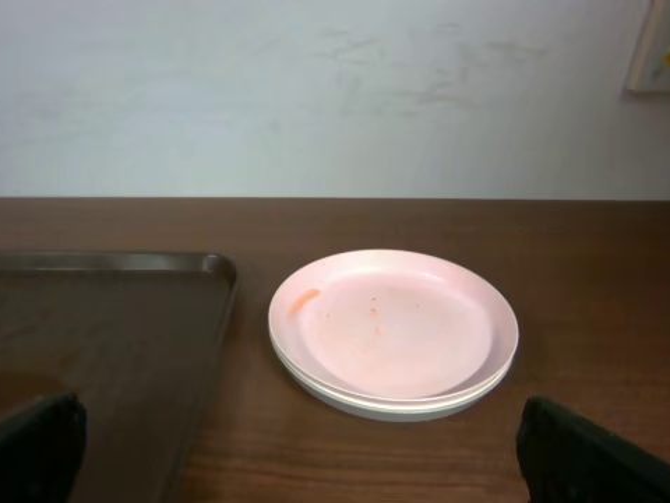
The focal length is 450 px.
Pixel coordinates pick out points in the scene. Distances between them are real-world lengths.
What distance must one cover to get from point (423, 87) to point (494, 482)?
0.44m

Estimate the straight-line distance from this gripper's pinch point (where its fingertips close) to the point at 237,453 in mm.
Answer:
208

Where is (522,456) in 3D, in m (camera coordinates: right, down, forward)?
(0.039, 0.042, 0.097)

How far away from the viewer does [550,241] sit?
1.730ft

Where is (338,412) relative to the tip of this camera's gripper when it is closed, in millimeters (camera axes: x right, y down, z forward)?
(10, 74, 212)

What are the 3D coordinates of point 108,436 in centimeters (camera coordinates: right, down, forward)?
(-14.7, 12.0, 28.1)

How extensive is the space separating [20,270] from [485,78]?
1.864 ft

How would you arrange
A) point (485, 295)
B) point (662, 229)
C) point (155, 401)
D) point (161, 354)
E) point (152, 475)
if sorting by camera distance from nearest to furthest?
1. point (152, 475)
2. point (155, 401)
3. point (161, 354)
4. point (485, 295)
5. point (662, 229)

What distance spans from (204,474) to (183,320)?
0.505 feet

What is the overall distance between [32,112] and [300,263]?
0.42 metres

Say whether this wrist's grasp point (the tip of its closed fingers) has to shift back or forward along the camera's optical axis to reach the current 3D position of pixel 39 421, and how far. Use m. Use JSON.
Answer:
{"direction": "back", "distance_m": 0.019}

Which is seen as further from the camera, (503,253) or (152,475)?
(503,253)

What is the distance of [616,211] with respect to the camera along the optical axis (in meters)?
0.60

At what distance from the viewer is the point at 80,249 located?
1.612 feet

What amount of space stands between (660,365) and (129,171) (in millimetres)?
617

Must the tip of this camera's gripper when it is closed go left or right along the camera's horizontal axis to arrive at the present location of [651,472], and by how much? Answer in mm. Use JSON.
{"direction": "right", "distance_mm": 52}

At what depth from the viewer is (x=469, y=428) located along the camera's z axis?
0.30 meters

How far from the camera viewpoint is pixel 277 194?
626 millimetres

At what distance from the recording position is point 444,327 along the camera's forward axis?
1.211ft

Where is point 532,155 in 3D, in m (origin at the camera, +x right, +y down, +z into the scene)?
(0.252, -0.123, 0.600)

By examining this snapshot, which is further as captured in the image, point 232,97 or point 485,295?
point 232,97

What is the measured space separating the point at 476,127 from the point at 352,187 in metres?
0.17

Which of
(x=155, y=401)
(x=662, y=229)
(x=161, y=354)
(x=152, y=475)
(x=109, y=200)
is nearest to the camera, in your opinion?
(x=152, y=475)

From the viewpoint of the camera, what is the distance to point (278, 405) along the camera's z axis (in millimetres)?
309

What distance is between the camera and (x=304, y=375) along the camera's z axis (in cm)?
30.4

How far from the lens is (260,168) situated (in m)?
0.61
